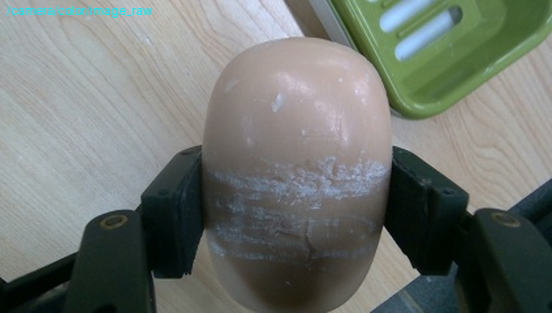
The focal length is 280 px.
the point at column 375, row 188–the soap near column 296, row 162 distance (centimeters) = 2.5
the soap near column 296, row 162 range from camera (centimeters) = 7.3
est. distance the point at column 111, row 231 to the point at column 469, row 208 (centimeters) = 20.5
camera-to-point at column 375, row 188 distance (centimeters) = 8.0
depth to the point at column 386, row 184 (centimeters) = 8.3
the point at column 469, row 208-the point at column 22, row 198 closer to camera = point at column 22, row 198
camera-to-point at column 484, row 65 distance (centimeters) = 13.4
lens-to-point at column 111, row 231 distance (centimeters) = 6.3
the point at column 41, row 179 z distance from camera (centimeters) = 15.2
